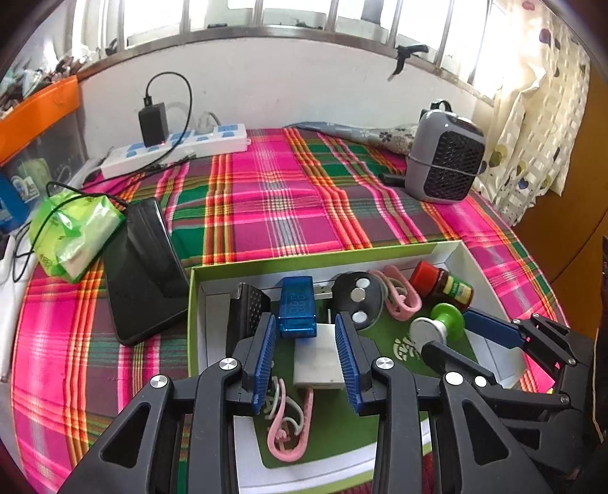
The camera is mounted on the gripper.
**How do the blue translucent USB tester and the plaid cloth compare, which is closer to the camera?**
the blue translucent USB tester

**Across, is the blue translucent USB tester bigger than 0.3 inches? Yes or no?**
yes

